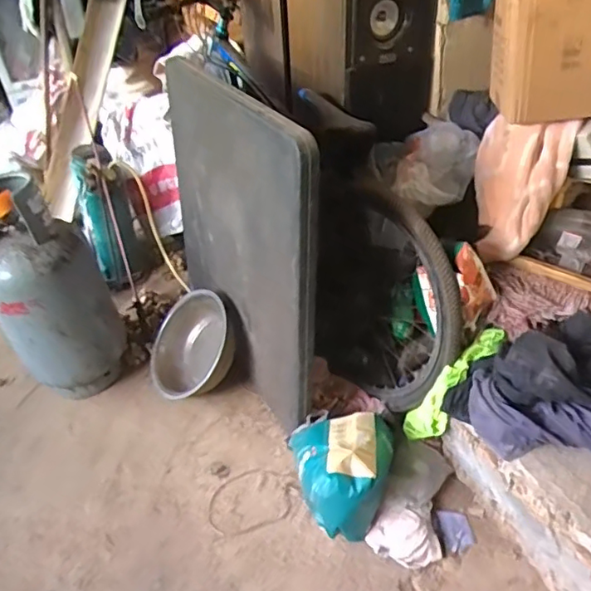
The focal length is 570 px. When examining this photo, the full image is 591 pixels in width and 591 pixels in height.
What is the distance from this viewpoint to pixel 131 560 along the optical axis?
1.379 m

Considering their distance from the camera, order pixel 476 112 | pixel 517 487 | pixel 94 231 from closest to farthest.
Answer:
pixel 517 487 → pixel 476 112 → pixel 94 231

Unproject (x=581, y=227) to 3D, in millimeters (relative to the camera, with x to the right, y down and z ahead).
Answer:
(769, -184, 1531)

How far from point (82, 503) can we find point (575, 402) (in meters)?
1.242

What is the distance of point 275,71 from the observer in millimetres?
1936

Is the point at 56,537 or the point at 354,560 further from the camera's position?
the point at 56,537

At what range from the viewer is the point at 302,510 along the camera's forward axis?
1.400 metres

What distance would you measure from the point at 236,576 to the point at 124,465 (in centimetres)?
47.3

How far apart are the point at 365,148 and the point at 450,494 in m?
0.924

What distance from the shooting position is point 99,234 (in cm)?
224.7

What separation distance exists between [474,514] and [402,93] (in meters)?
1.115

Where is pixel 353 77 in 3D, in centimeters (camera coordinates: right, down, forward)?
(15.4, -58.1, 151.9)

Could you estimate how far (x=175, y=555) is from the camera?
4.447 ft

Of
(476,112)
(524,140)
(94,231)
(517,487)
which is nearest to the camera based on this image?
(517,487)

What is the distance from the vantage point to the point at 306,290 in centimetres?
126.1

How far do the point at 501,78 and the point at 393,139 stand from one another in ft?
1.202

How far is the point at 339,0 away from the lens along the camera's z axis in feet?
4.524

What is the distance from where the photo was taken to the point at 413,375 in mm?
1530

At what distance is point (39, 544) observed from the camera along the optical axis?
4.720 ft

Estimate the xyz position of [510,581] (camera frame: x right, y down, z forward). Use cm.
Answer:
(45.9, 60.9, 121.3)

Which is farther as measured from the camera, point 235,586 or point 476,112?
point 476,112

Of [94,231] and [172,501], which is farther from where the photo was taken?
[94,231]

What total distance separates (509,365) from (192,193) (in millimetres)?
1117
